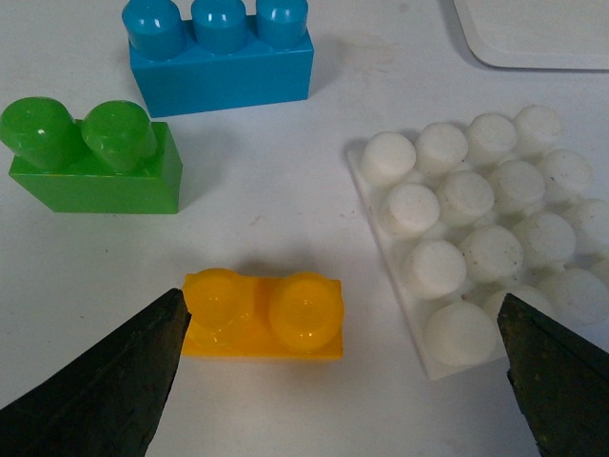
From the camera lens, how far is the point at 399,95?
0.807 ft

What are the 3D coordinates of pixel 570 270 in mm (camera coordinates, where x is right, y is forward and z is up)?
(130, 183, -18)

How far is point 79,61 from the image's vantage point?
23.0 cm

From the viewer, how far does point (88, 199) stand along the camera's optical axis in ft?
0.586

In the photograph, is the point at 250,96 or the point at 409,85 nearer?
the point at 250,96

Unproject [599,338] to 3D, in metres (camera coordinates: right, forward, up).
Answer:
(0.153, 0.194, -0.054)

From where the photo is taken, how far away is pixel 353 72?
25.0cm

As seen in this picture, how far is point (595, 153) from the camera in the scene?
244 millimetres

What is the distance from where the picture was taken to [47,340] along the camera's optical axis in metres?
0.168

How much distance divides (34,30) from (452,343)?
30.1 cm

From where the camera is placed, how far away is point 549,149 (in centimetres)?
21.5

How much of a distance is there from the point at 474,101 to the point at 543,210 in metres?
0.089

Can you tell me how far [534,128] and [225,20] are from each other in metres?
0.175

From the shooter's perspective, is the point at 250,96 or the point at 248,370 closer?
the point at 248,370

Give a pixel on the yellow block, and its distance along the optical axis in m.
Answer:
(262, 314), 0.140 m

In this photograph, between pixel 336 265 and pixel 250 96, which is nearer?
pixel 336 265

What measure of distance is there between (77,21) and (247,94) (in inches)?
5.12

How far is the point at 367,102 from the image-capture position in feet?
0.791
